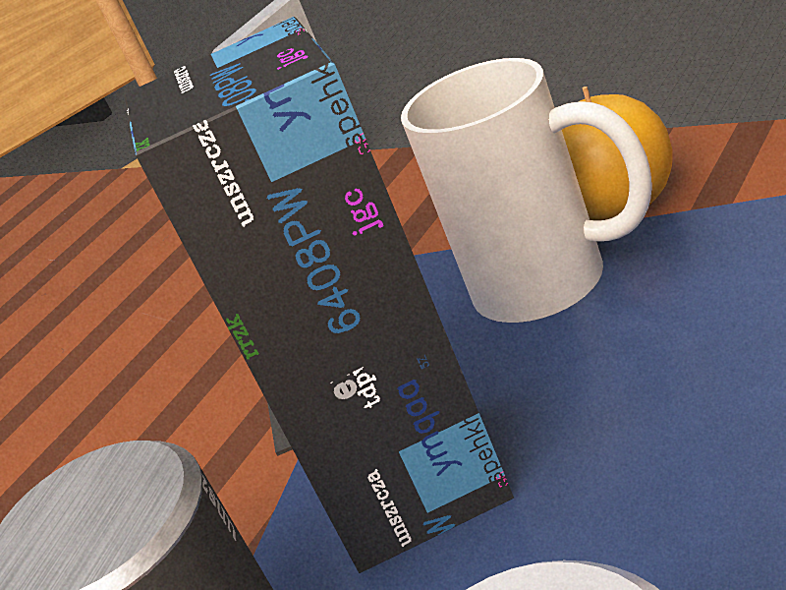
> Estimate depth: the box at pixel (x=318, y=287).
~38.5 cm
> Guess how far the spot at pixel (x=409, y=310) is from the lens.
~39.8 cm
> How much greater is the camera distance to the spot at pixel (x=486, y=398) than to the spot at pixel (x=364, y=470)?
~8.4 cm
> How far would I have to move to get from the mug at pixel (x=517, y=186) to the box at pixel (x=318, y=287) in a straight line?
~15.3 cm
> What is the distance between the camera and the mug at pixel (x=517, y=186)?
~50.7 cm
> In this picture, how far from the camera is the spot at pixel (x=50, y=448)?
~60.6 cm
> The spot at pixel (x=409, y=310) to the spot at pixel (x=396, y=225), how far?
~3.3 cm
